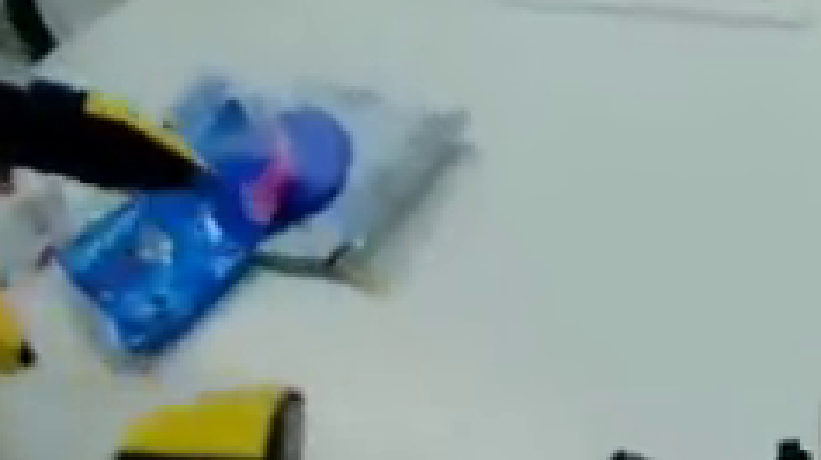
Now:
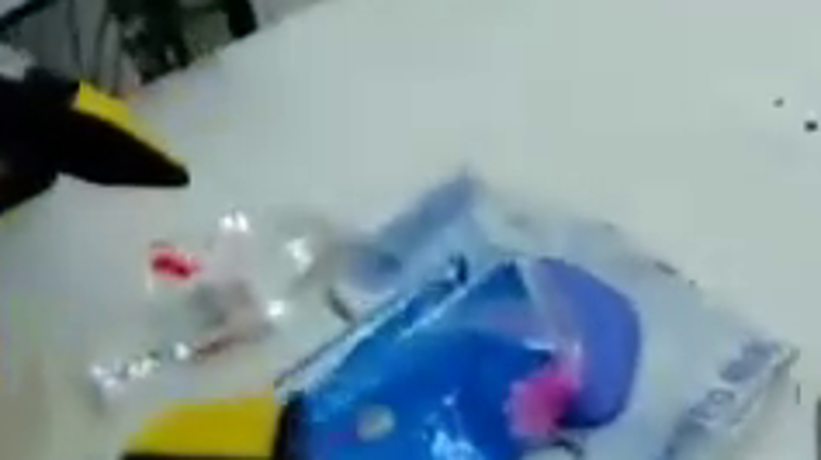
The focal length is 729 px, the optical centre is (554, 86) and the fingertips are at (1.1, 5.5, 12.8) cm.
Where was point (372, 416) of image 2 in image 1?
[153, 243]
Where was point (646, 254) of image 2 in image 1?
[354, 89]
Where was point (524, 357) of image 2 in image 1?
[254, 167]
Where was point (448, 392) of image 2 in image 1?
[206, 211]
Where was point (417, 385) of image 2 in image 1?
[180, 208]
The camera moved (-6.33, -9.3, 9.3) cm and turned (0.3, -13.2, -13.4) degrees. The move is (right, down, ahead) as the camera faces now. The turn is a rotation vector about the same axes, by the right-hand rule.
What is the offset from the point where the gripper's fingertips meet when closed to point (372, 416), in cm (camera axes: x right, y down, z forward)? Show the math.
Same point in image 1: (153, 243)
Lens distortion: too large to triangulate
Depth: about 26.4 cm
Right of the camera: about -7.3 cm
Down from the camera: about 13.2 cm
From the fingertips = (right, down, depth) - fingertips = (-7.3, 13.2, 26.4) - (1.1, 5.5, 12.8) = (-8.4, 7.7, 13.6) cm
If I closed now, would that point be between the fingertips? no
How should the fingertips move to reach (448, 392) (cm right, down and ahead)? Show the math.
Same point in image 1: (206, 211)
Lens distortion: too large to triangulate
Depth: about 27.4 cm
Right of the camera: about -4.3 cm
Down from the camera: about 12.4 cm
From the fingertips = (right, down, depth) - fingertips = (-4.3, 12.4, 27.4) - (1.1, 5.5, 12.8) = (-5.4, 6.9, 14.6) cm
If I closed now, would that point be between the fingertips? no
